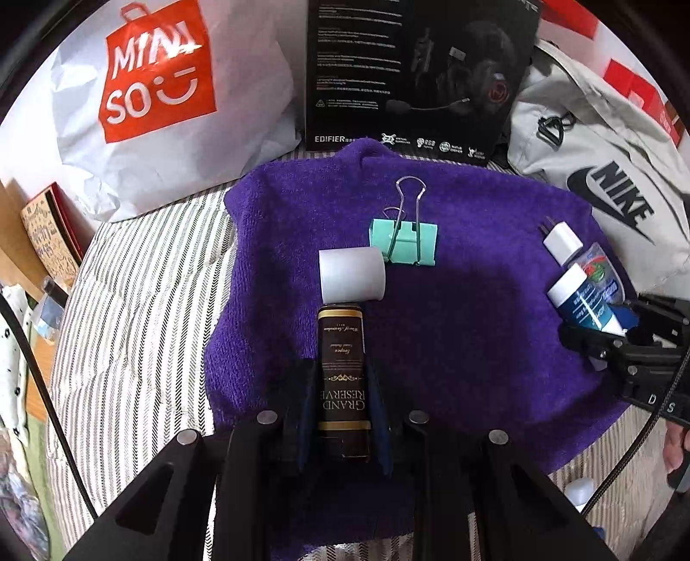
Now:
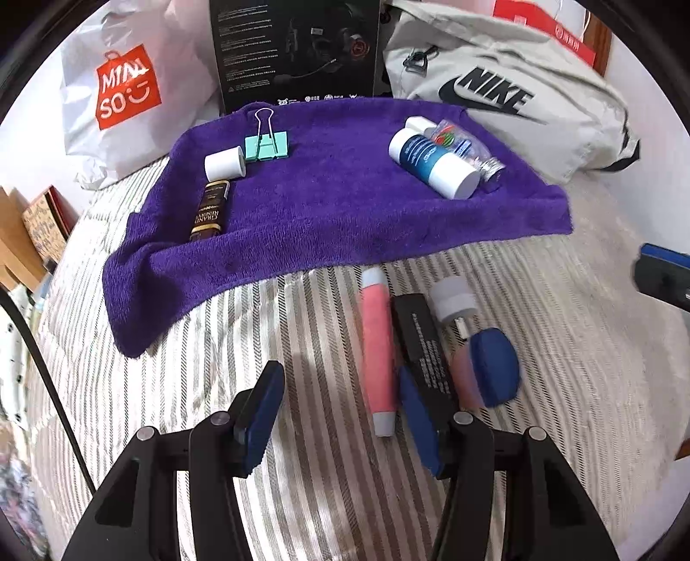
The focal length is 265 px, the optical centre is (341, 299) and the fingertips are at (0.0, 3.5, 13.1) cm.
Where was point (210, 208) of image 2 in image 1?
[346, 380]
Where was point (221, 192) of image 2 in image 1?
[359, 342]
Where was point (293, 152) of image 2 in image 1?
[437, 257]
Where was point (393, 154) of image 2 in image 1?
[556, 295]
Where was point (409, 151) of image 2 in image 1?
[578, 302]
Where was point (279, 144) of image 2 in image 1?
[424, 244]
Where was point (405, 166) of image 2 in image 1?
[566, 317]
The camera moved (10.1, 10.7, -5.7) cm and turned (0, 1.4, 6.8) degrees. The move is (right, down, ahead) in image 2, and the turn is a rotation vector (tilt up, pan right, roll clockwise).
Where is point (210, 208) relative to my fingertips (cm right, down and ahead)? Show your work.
In image 1: (346, 380)
Lens distortion: too large to triangulate
Depth by eye ≈ 17.2 cm
Right of the camera ≈ -9.8 cm
Down from the camera ≈ -6.8 cm
Offset = (right, down, depth) - fingertips = (-9.8, -6.8, 17.2) - (0.0, 3.5, 13.1) = (-9.8, -10.3, 4.1) cm
If I closed now, would that point be between the fingertips? no
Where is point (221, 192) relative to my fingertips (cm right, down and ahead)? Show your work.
In image 1: (359, 342)
Lens distortion: too large to triangulate
Depth by eye ≈ 18.2 cm
Right of the camera ≈ -9.5 cm
Down from the camera ≈ -8.5 cm
Offset = (right, down, depth) - fingertips = (-9.5, -8.5, 18.2) - (0.0, 3.5, 13.1) = (-9.5, -12.0, 5.1) cm
If I closed now, would that point be between the fingertips? no
